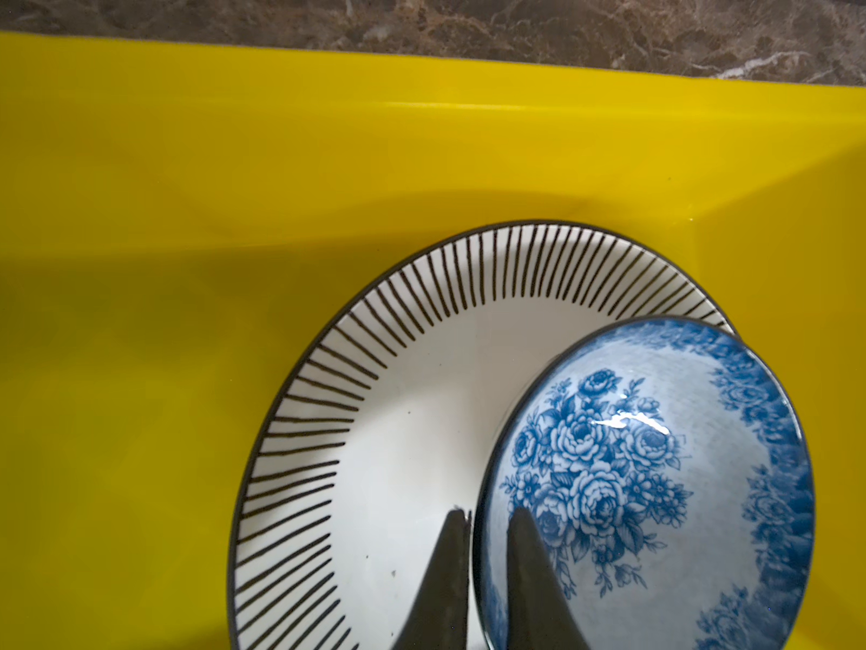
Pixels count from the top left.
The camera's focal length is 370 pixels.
[request] Which of the striped-rim plate at (411, 394) or the blue-floral bowl at (647, 467) is nearest the gripper's fingertips? Format: JSON
[reply] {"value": "striped-rim plate"}
[request] Along the approach axis only, how far from the fingertips to the yellow bin at (140, 168), in cm? Format: JSON
[reply] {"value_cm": 3.7}
[request] In the end effector frame, what up/down move lines me up with the yellow bin at (140, 168), in cm? Format: JSON Count down as positive.
[reply] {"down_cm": -8.0}
[request] Is the yellow bin at (140, 168) positioned to the left or right of the gripper in this frame? Format: JSON
[reply] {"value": "left"}
